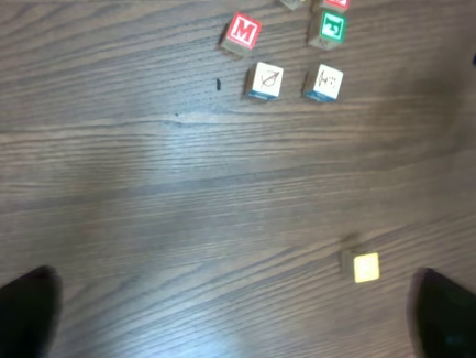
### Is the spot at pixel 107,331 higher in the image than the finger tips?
no

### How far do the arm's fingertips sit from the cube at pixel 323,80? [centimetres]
33.5 centimeters

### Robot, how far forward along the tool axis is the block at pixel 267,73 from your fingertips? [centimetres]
30.6 centimeters

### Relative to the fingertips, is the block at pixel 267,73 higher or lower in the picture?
higher

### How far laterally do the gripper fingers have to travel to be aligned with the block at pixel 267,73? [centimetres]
3.9 centimeters right

